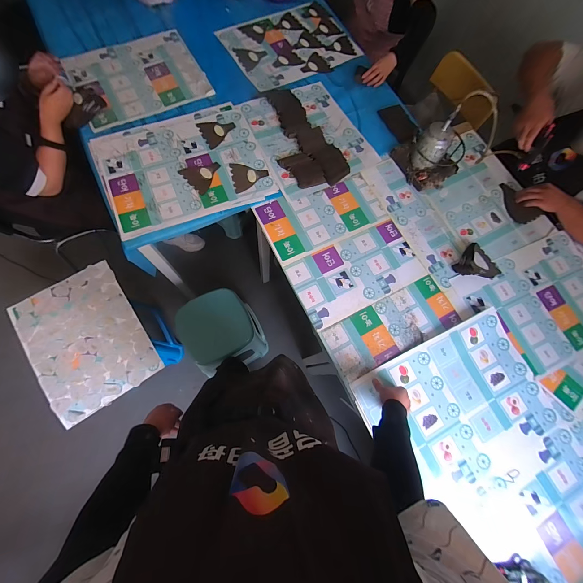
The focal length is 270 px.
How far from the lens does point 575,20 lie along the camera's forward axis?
3.598 feet

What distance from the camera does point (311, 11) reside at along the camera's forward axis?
1.181m

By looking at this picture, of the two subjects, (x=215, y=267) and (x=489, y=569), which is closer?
(x=489, y=569)

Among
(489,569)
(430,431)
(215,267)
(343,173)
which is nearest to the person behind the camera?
(489,569)

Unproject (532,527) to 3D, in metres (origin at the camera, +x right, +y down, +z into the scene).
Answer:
(0.625, 0.612, 0.710)

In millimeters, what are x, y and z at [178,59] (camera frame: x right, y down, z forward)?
(-435, -896, 1056)

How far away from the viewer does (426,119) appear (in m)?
1.223

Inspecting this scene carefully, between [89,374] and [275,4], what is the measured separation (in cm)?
169.7

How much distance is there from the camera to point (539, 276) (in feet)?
2.882

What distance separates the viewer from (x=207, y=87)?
1032mm

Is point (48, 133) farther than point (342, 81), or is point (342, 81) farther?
point (342, 81)

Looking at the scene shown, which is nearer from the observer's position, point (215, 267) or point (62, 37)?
point (62, 37)

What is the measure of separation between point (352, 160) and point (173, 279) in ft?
2.856

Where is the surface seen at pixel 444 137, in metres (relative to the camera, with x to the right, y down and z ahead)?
(0.483, -0.487, 0.863)

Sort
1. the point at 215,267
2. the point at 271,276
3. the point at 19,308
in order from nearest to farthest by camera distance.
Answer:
the point at 19,308 → the point at 271,276 → the point at 215,267

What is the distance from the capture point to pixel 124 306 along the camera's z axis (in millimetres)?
1085

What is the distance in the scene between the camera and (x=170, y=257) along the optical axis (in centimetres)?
173.8

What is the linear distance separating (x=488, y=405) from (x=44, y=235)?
175.3 centimetres

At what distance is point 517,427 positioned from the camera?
77.2cm

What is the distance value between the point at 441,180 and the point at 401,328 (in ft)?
1.796

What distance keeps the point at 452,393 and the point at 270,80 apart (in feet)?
4.210

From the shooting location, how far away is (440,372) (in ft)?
2.691

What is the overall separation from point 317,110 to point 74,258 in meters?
1.233
